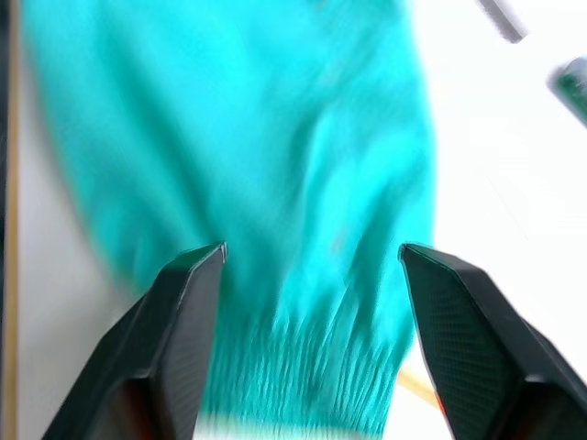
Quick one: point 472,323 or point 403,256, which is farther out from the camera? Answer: Point 403,256.
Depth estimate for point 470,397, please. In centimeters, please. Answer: 6.6 cm.
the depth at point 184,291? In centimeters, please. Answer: 6.9 cm.
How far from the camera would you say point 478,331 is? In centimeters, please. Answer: 6.5 cm.
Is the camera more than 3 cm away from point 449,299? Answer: Yes.
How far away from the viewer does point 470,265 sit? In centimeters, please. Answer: 7.7 cm.
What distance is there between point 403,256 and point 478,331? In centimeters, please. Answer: 4.2 cm.
